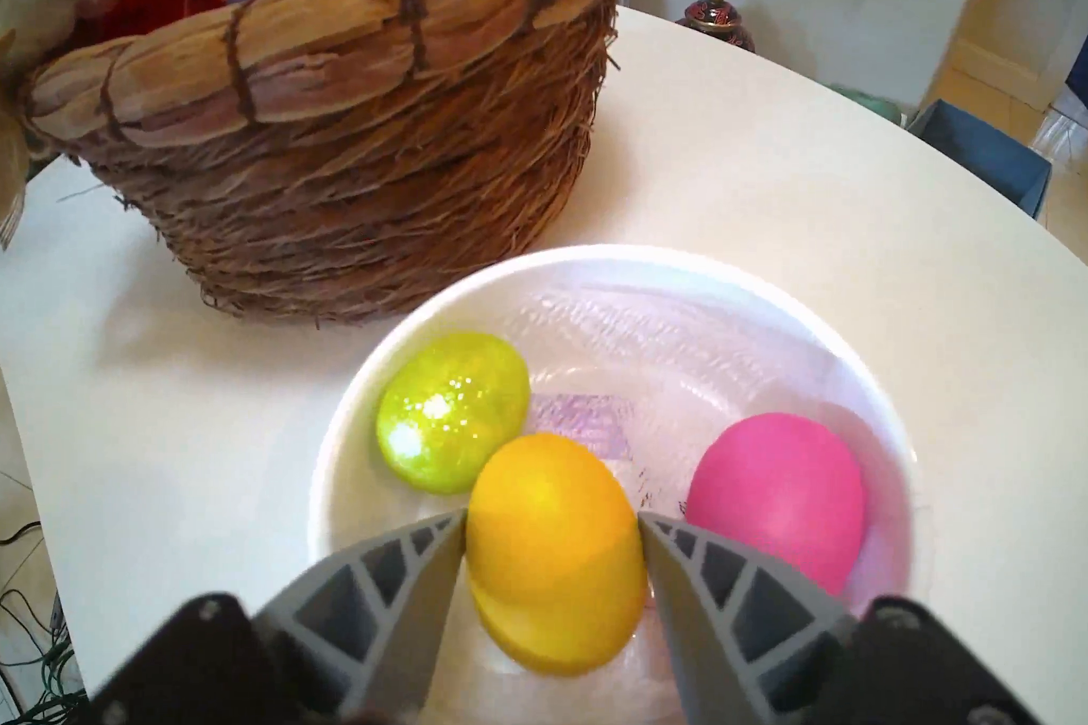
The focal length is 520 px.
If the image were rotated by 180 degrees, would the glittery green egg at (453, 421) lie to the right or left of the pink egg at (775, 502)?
right
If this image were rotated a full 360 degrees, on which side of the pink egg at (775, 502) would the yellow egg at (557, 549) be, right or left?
left
